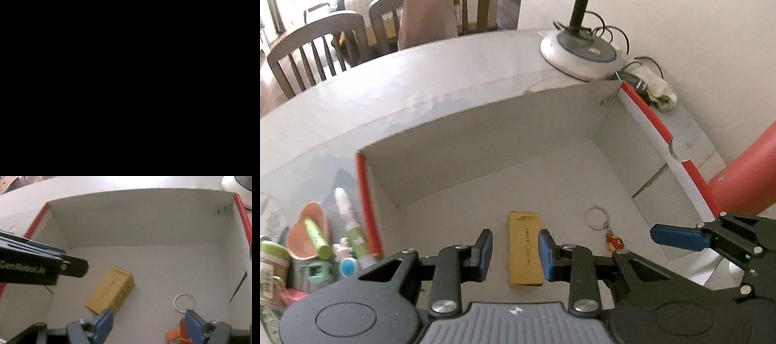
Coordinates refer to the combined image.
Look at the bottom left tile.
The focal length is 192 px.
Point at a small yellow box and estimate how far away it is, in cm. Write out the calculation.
Location: (111, 290)
Opposite edges: (94, 314), (126, 270)
Size in the image = sqrt((126 - 94)^2 + (314 - 270)^2) = 54 px
Physical size: about 6.8 cm
Distance = focal length * physical size / size in the image = 192 * 6.8 / 54 = 24.2 cm
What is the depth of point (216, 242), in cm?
28.1
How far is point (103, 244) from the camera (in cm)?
31.5
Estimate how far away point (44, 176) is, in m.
2.517
